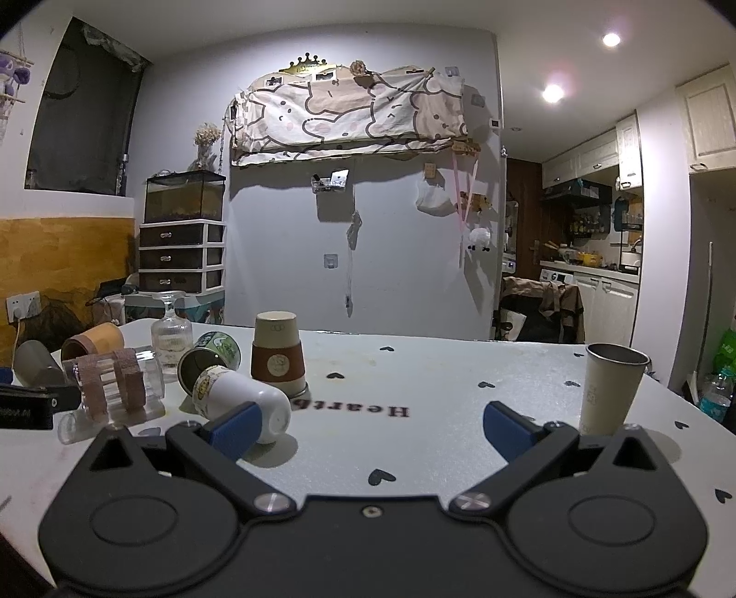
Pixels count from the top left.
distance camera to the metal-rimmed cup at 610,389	30.0 centimeters
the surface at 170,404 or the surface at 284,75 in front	the surface at 170,404
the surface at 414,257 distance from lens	130.5 centimeters
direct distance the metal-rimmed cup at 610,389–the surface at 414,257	105.8 centimeters
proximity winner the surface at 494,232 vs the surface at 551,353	the surface at 551,353
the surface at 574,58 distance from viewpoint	109.0 centimeters
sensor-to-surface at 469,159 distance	119.0 centimeters
